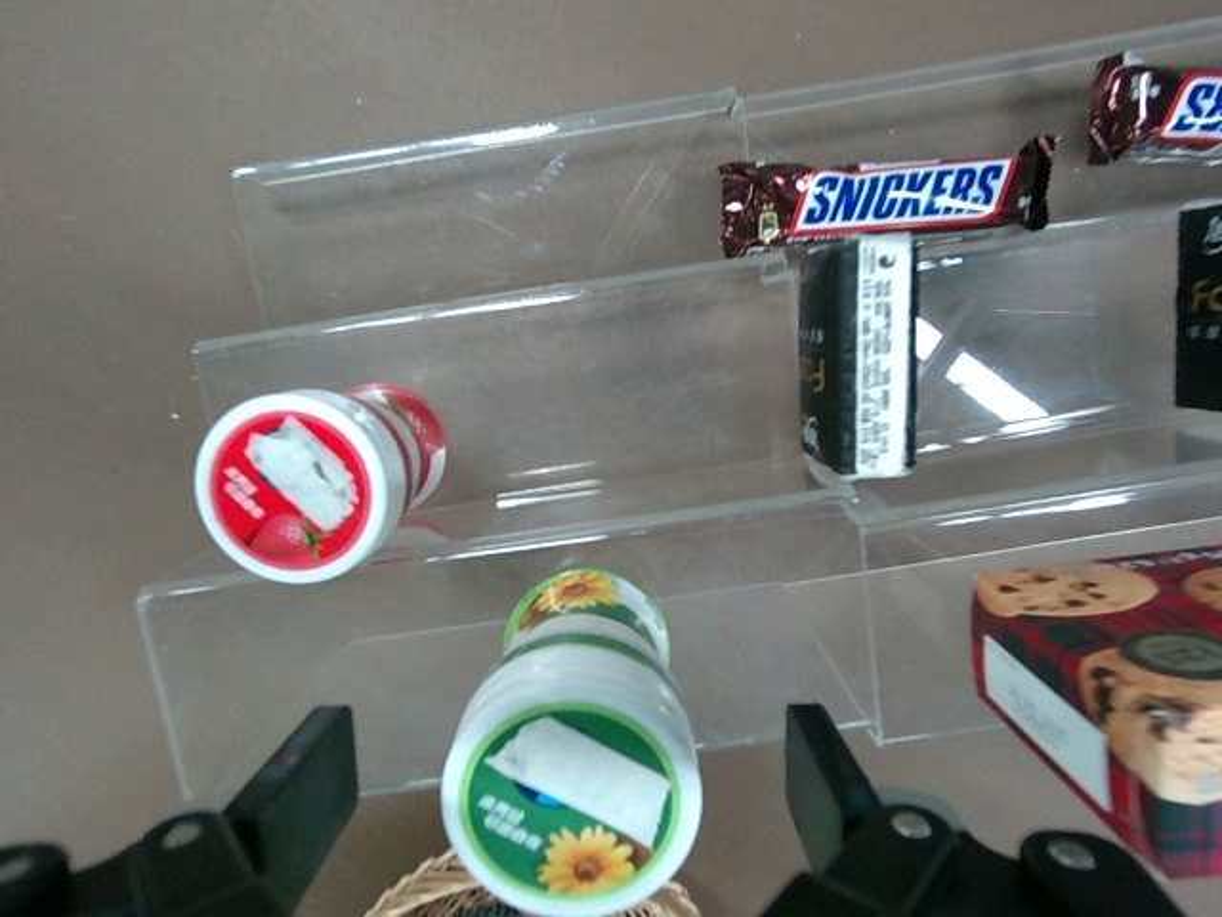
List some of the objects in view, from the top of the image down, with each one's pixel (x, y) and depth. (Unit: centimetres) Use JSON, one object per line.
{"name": "Snickers bar", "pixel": [1138, 111], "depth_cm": 31.0}
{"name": "Snickers bar", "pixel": [764, 205], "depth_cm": 31.6}
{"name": "red plaid cookie box", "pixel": [1110, 669], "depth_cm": 17.2}
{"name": "green lidded white bottle", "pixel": [571, 786], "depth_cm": 14.8}

